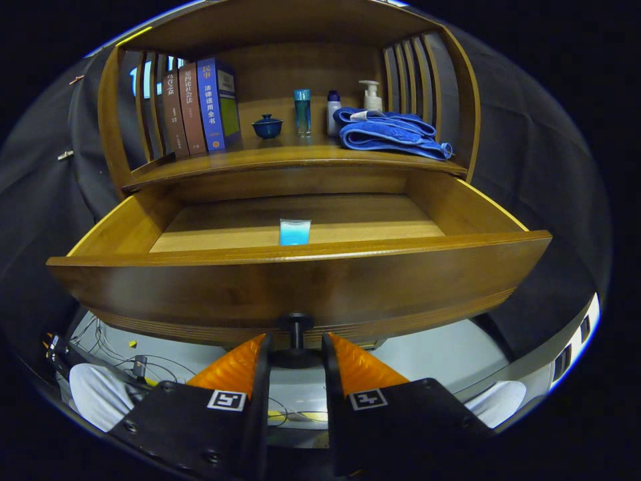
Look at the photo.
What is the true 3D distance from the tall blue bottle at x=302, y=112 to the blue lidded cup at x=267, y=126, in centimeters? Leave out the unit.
8.8
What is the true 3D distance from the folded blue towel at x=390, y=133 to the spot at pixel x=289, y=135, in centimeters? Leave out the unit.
28.2
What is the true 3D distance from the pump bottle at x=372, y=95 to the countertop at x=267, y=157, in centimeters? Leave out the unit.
35.0
